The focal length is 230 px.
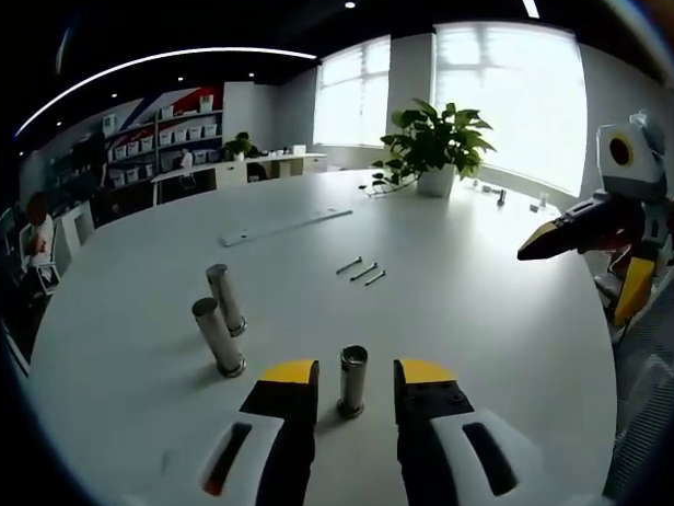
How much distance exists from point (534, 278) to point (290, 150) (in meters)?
3.894

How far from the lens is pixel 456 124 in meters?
0.629

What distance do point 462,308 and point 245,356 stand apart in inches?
8.96

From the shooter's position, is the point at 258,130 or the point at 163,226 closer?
the point at 163,226

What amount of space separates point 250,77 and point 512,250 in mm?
5771

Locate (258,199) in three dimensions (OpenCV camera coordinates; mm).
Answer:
(-230, -156, 642)

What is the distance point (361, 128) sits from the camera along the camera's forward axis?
123.53 inches

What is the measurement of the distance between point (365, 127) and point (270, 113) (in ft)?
9.419

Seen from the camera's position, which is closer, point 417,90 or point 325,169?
point 417,90

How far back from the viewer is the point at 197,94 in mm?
3430

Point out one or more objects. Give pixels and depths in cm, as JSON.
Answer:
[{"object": "cotter pins", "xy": [360, 272], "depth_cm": 29.7}]

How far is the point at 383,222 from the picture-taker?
1.549ft

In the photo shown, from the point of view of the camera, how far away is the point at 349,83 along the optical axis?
3.013m

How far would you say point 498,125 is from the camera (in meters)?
1.645

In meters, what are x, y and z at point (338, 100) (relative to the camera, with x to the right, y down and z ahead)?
(-0.009, -2.572, 3.296)

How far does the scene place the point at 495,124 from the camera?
5.471ft

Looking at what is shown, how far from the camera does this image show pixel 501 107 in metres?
1.539

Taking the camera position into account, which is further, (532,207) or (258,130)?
(258,130)
